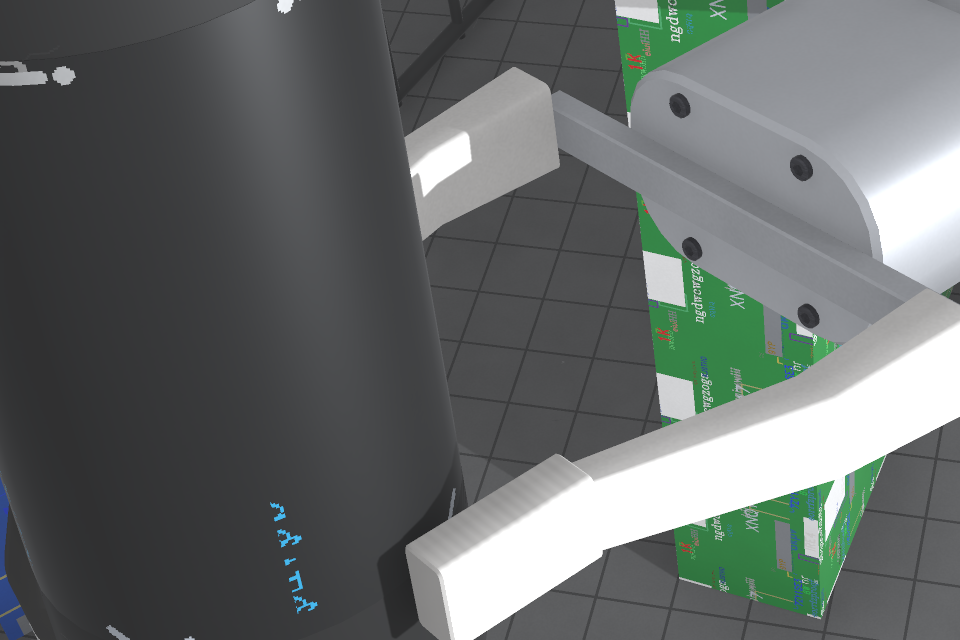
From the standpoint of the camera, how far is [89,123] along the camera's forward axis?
0.950ft

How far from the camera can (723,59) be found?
0.43m

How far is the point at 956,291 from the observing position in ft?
2.86

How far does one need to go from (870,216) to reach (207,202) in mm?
148

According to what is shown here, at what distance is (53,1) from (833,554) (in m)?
0.54

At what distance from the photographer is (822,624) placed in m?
0.78

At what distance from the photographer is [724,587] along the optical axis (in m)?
0.79

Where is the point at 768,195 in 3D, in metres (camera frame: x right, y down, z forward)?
(0.056, -0.024, 0.422)

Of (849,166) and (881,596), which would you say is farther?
(881,596)

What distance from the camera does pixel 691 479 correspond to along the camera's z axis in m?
0.37

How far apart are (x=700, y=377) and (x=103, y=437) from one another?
1.309 ft

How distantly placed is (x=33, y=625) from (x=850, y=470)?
36.0 centimetres

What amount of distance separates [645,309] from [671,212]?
434 millimetres

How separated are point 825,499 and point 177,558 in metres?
0.43

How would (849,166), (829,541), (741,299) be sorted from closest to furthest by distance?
(849,166) < (741,299) < (829,541)

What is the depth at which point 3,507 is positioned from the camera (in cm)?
77.1

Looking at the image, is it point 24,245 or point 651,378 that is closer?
point 24,245

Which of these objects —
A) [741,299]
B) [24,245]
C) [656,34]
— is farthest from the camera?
[741,299]

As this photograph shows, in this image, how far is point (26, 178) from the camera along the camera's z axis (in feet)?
0.97

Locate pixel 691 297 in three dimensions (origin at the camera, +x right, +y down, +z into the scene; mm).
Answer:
(65, -7, 673)

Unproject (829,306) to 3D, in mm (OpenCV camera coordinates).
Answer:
(68, -3, 423)

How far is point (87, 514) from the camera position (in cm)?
33.5
